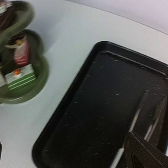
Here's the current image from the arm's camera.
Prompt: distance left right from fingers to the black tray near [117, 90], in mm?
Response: right: 127

